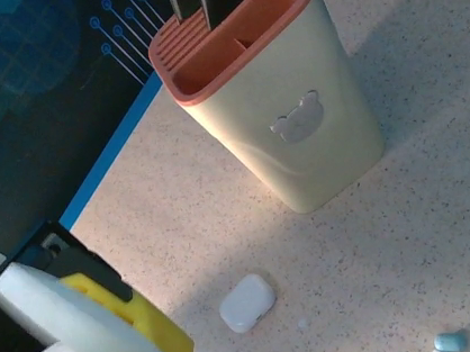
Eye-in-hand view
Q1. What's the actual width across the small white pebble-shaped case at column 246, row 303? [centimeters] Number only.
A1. 6.0

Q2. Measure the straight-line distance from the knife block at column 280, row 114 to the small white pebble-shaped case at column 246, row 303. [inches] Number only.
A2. 7.5

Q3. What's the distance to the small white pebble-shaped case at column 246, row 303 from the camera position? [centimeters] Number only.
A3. 45.1

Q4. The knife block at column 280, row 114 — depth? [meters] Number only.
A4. 0.360

